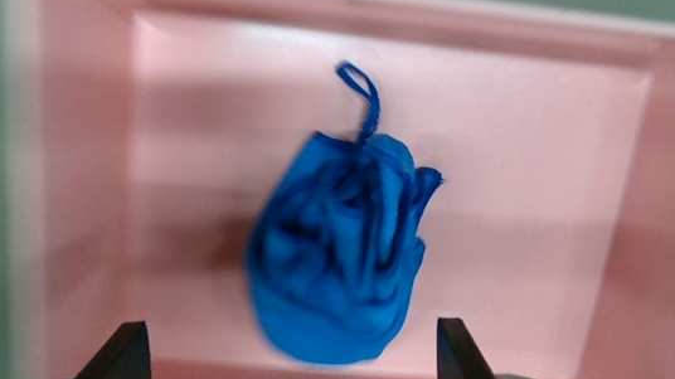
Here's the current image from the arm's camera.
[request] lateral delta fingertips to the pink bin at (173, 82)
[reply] left: 74mm
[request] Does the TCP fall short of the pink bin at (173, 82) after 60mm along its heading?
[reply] yes
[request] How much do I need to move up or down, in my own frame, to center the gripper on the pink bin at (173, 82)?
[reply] up: 85mm
